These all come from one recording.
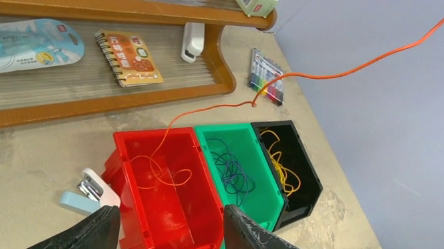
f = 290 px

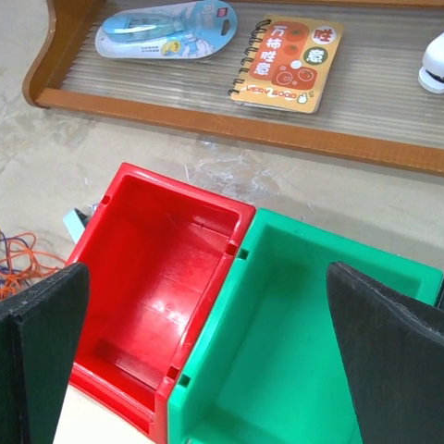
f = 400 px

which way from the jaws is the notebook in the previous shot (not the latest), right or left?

left

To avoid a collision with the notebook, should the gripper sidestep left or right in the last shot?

left

